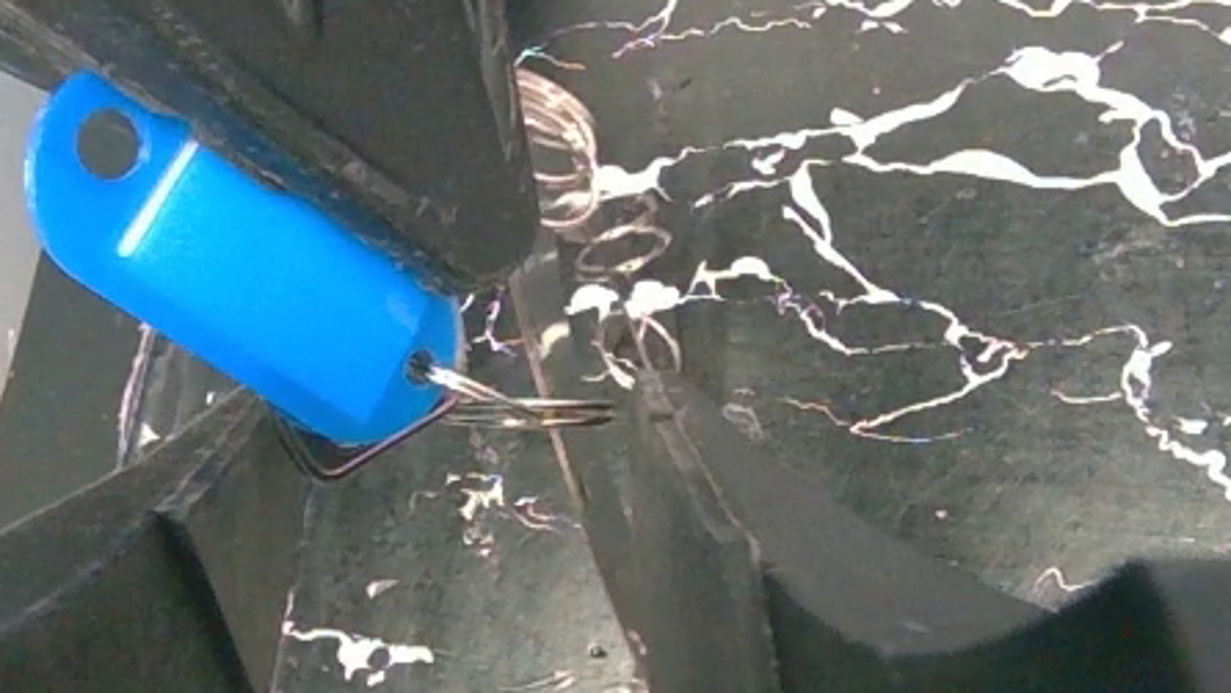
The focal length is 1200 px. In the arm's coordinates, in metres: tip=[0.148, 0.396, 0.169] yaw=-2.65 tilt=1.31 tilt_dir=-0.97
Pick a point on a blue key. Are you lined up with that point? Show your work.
Blue key: at (200, 252)
Going straight down, the gripper lands at: (460, 393)
Gap right in the picture: about -0.002 m
Gap up in the picture: about -0.002 m
Picture right, in the arm's axes = (cos(yaw), sin(yaw)) = (cos(-2.65), sin(-2.65)) = (-0.882, -0.472)
Picture up, in the arm's axes = (-sin(yaw), cos(yaw)) = (0.472, -0.882)
Move = gap right * picture right + gap up * picture up = -0.002 * (-0.882, -0.472) + (-0.002) * (0.472, -0.882) = (0.001, 0.003) m
New position = tip + move = (0.148, 0.396) + (0.001, 0.003) = (0.149, 0.399) m
Length of the move = sqrt(0.001^2 + 0.003^2) = 0.003 m
Lined up (within 0.02 m)? 0.003 < 0.02, so yes
